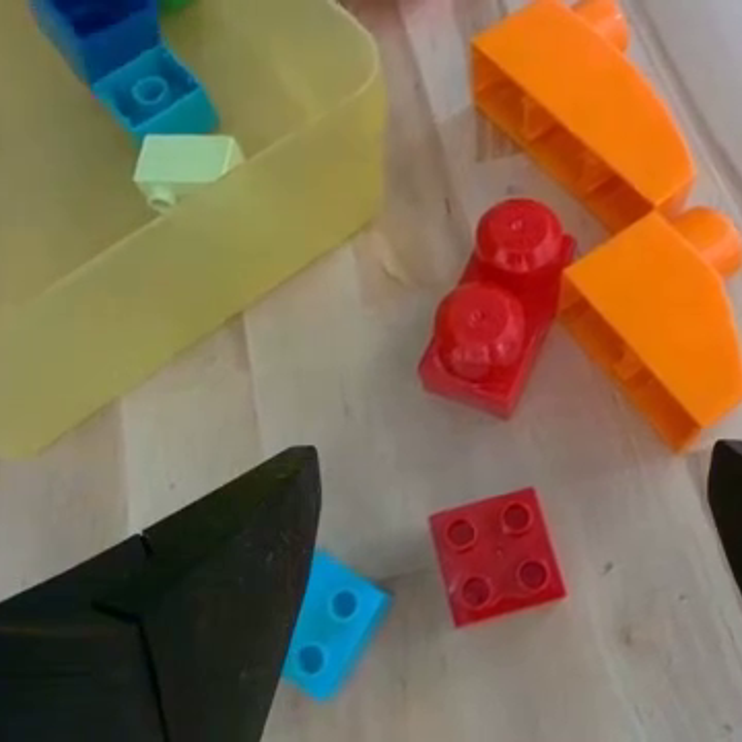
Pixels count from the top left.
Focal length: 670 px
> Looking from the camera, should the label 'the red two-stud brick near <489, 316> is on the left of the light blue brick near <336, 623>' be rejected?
yes
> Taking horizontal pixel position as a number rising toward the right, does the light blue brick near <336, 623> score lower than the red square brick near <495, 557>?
yes
